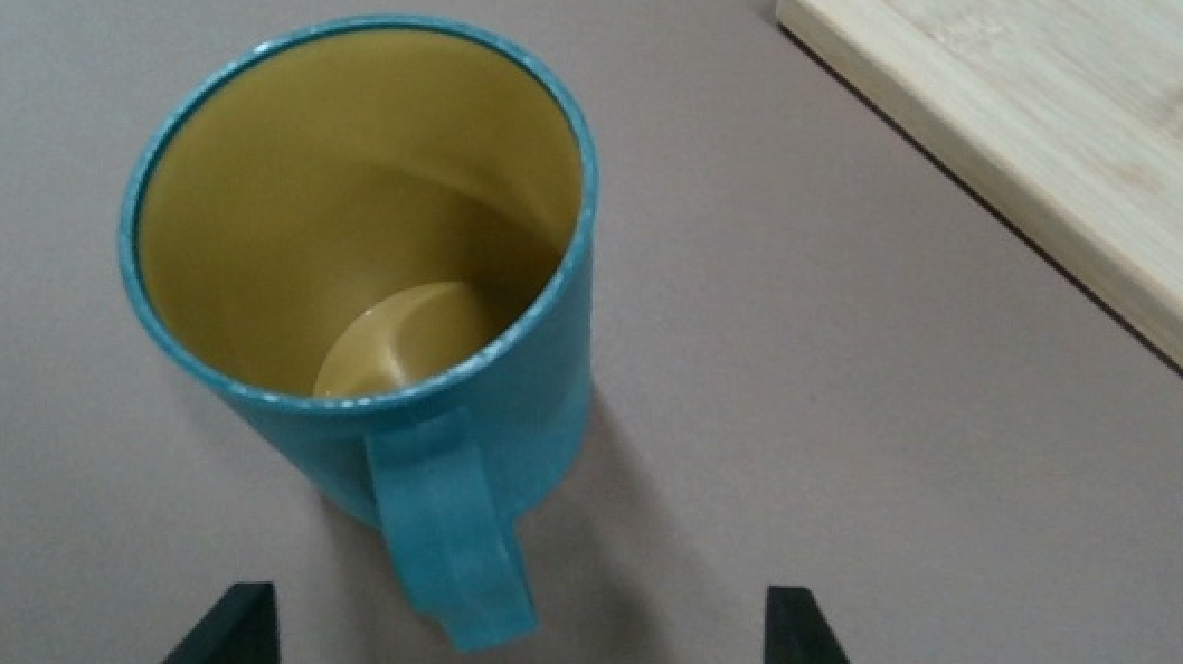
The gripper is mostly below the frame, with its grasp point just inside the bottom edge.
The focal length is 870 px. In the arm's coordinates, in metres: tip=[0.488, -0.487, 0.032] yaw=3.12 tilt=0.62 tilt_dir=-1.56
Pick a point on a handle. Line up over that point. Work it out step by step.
Handle: at (446, 530)
Spot straight below the gripper: (520, 638)
Gap right in the picture ≈ -0.008 m
Gap up in the picture ≈ 0.010 m
Picture right, in the arm's axes = (cos(yaw), sin(yaw)) = (cos(3.12), sin(3.12)) = (-1.000, 0.022)
Picture up, in the arm's axes = (-sin(yaw), cos(yaw)) = (-0.022, -1.000)
Move = gap right × picture right + gap up × picture up = -0.008 × (-1.000, 0.022) + 0.010 × (-0.022, -1.000) = (0.008, -0.010) m
Goal = tip + move = (0.488, -0.487) + (0.008, -0.010) = (0.496, -0.497) m
Distance to move = √(0.008² + (-0.010)²) = 0.013 m
Lined up to begin with (within 0.02 m)? 0.013 < 0.02, so yes
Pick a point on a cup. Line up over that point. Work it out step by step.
Cup: at (356, 222)
Spot straight below the gripper: (520, 638)
Gap right in the picture ≈ -0.041 m
Gap up in the picture ≈ 0.098 m
Picture right, in the arm's axes = (cos(yaw), sin(yaw)) = (cos(3.12), sin(3.12)) = (-1.000, 0.022)
Picture up, in the arm's axes = (-sin(yaw), cos(yaw)) = (-0.022, -1.000)
Move = gap right × picture right + gap up × picture up = -0.041 × (-1.000, 0.022) + 0.098 × (-0.022, -1.000) = (0.039, -0.099) m
Goal = tip + move = (0.488, -0.487) + (0.039, -0.099) = (0.527, -0.586) m
Distance to move = √(0.039² + (-0.099)²) = 0.106 m
Lined up to begin with (within 0.02 m)? 0.106 ≥ 0.02, so no
